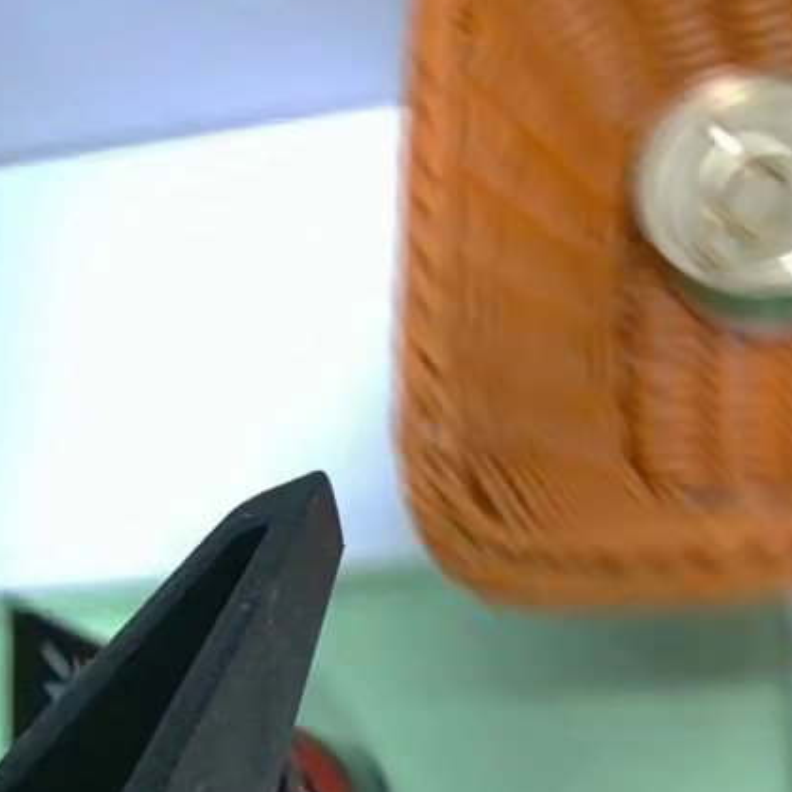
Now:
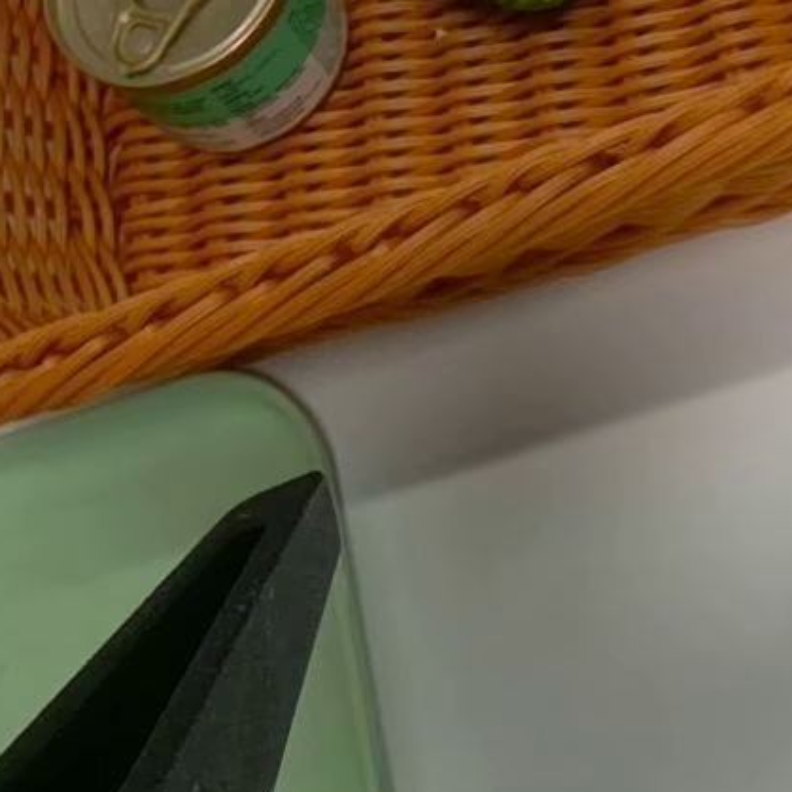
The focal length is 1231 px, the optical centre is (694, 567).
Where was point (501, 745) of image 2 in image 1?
out of view
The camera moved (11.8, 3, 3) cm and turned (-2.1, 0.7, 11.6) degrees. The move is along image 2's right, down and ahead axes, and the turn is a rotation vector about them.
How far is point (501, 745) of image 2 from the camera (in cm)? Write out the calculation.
Match in image 1: out of view, so can't triangulate
Depth: about 29.8 cm
